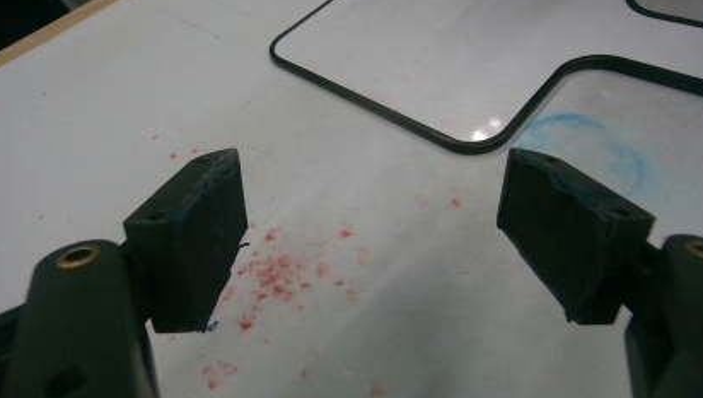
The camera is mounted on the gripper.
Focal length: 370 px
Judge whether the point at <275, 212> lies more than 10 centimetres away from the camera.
Yep

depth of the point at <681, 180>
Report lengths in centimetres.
That's 13.5 centimetres.

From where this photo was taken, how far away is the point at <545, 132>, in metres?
0.159 metres.

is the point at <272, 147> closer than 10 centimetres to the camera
Nope

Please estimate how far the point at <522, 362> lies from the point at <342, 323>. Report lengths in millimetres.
About 59 millimetres, straight-line.

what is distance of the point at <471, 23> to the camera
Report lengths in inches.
Looks like 8.1 inches.

